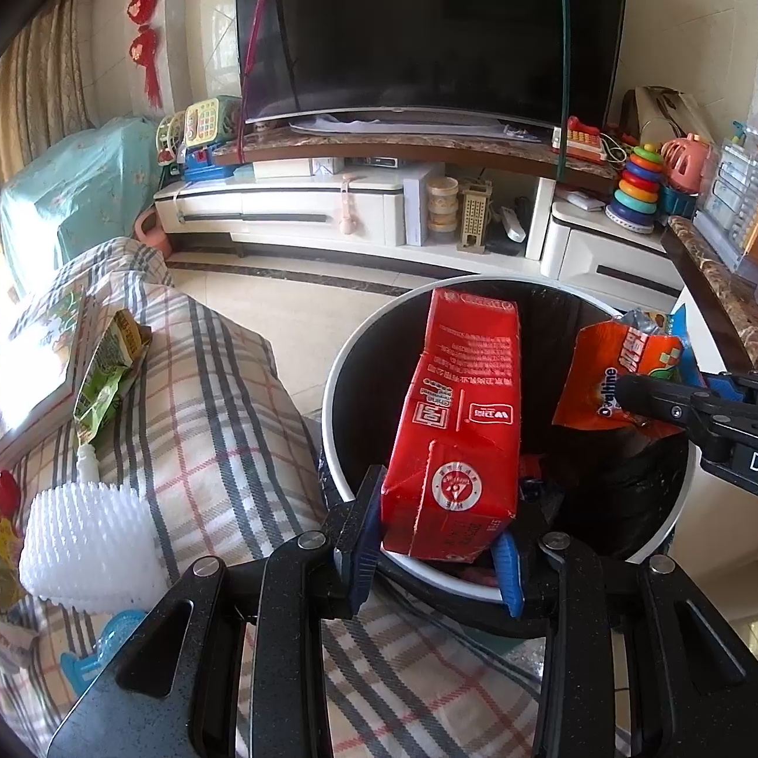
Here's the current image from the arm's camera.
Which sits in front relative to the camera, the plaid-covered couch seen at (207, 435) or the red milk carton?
red milk carton
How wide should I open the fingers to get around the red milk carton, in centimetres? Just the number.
3.1
